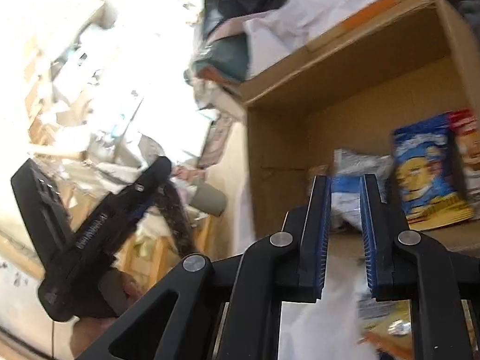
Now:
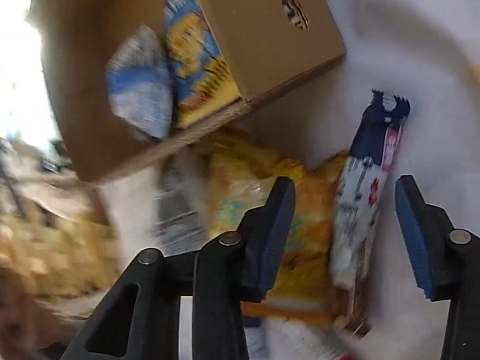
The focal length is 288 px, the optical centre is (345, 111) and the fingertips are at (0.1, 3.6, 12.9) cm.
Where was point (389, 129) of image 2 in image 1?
out of view
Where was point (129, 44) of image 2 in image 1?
[362, 160]
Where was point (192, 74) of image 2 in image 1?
[415, 200]
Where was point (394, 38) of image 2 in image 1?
out of view
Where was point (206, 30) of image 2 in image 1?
[436, 175]
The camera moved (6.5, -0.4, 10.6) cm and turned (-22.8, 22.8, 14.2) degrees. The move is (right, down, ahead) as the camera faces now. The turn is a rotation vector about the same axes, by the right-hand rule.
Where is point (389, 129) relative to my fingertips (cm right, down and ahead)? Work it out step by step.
In image 1: out of view, so can't triangulate
Estimated depth ≈ 13.7 cm
Right of the camera = (x - centre x) × depth / focal length = (389 - 345) × 13.7 / 288 = 2.1 cm
Down from the camera = (y - centre y) × depth / focal length = (129 - 111) × 13.7 / 288 = 0.9 cm
Offset = (right, down, depth) - fingertips = (2.1, 0.9, 13.7) - (0.1, 3.6, 12.9) = (2.0, -2.7, 0.8) cm
Would closing now pinch that exact spot? no
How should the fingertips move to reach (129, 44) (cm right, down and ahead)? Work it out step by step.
In image 1: (362, 160)
Lens distortion: too large to triangulate
Estimated depth ≈ 16.2 cm
Right of the camera ≈ -15.7 cm
Down from the camera ≈ -4.9 cm
Offset = (right, down, depth) - fingertips = (-15.7, -4.9, 16.2) - (0.1, 3.6, 12.9) = (-15.8, -8.5, 3.3) cm
Would closing now pinch that exact spot? no
